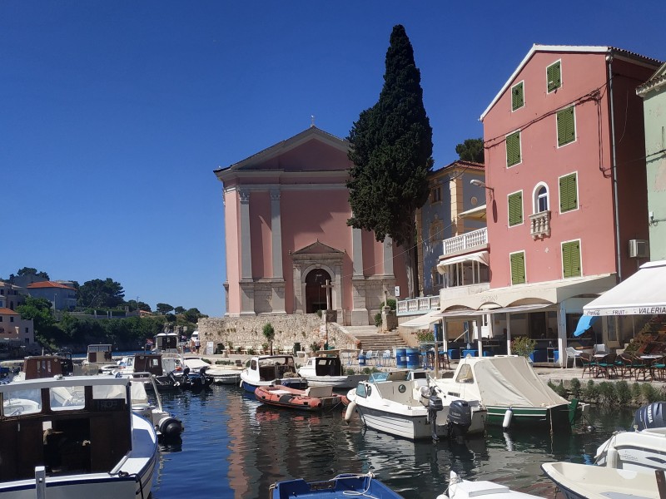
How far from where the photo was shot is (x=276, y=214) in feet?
157

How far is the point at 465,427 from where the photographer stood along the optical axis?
52.7 feet

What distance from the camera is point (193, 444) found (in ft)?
60.0

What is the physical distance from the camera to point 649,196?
22844 millimetres

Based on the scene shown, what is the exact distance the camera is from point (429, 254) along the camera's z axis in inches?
1661

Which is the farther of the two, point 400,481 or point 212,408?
point 212,408

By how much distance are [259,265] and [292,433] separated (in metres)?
28.6

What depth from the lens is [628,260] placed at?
24.4m

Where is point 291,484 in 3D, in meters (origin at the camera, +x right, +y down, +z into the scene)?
(-0.60, 3.43, 9.98)

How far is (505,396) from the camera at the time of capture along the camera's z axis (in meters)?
17.4

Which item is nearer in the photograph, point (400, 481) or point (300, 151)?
point (400, 481)

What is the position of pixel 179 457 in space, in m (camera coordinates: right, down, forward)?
(-3.72, 5.02, 16.56)

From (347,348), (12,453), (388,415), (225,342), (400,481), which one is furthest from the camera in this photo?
(225,342)

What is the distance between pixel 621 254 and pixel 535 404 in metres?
9.79

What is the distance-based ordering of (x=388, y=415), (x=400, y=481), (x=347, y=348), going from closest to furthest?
1. (x=400, y=481)
2. (x=388, y=415)
3. (x=347, y=348)

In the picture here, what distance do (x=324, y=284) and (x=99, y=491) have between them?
39.4 meters

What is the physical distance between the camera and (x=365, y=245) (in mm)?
48656

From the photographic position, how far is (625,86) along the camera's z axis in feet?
81.5

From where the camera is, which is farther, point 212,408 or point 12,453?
point 212,408

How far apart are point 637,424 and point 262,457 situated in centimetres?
843

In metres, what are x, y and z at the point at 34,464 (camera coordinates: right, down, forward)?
(-4.22, 3.04, 9.68)

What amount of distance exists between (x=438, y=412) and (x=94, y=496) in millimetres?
9520

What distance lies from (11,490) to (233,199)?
40.5 meters
